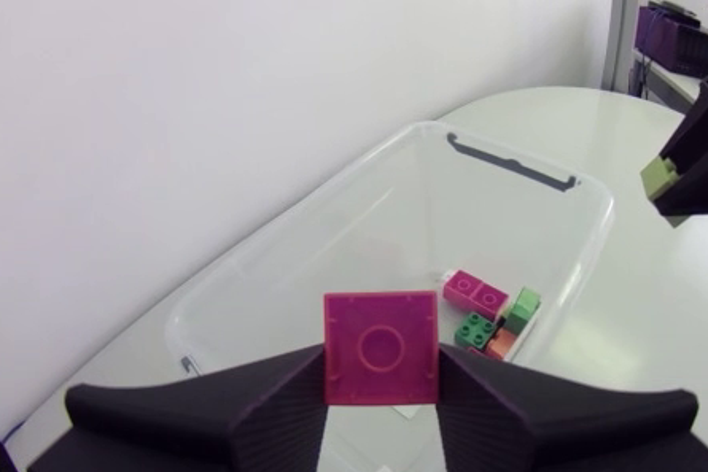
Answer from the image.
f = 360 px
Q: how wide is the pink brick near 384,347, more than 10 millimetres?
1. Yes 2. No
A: 1
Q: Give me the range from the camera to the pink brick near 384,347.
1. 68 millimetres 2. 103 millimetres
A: 2
